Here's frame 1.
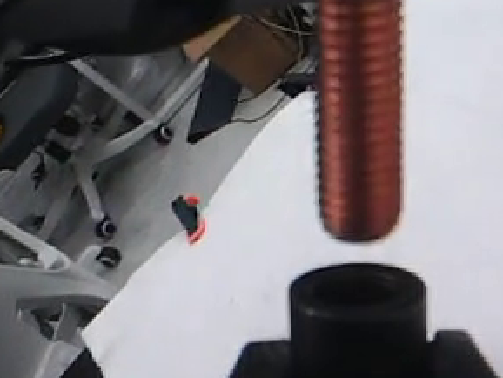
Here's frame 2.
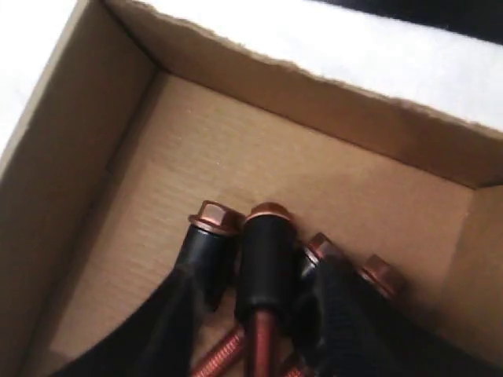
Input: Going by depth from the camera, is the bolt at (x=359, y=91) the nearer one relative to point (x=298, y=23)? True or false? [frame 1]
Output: true
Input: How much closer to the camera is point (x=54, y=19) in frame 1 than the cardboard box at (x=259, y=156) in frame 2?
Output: 3.0 centimeters
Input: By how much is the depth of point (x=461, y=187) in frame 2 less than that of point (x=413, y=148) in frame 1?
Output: 37.2 centimeters
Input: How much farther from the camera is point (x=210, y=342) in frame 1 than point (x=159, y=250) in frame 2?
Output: 40.2 centimeters
